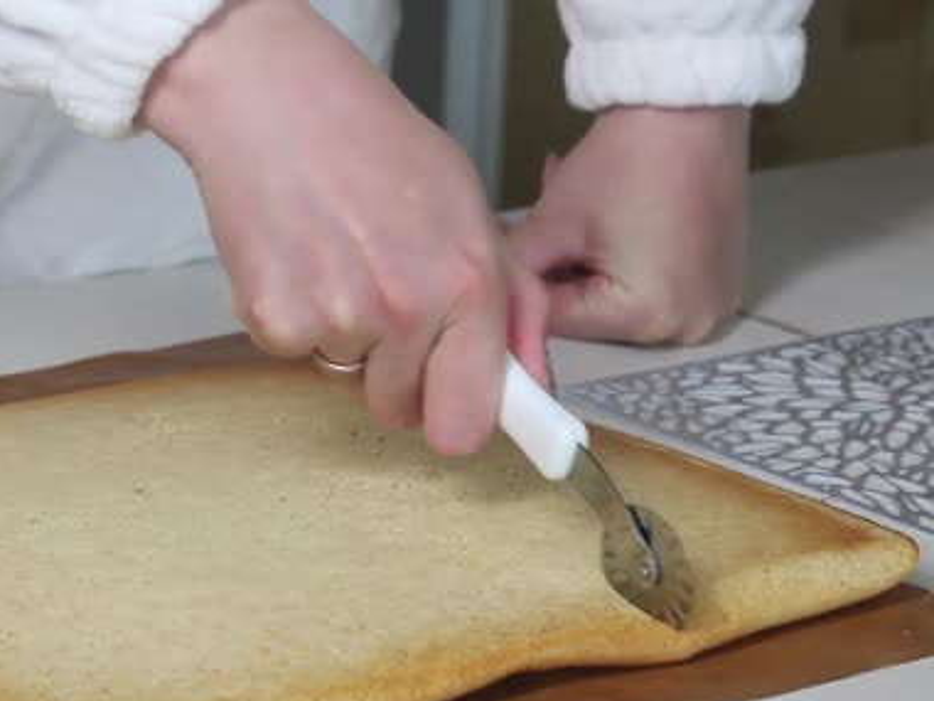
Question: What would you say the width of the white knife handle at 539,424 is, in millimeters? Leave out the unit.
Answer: 21

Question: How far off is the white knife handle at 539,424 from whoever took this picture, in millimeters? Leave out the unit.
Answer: 1281

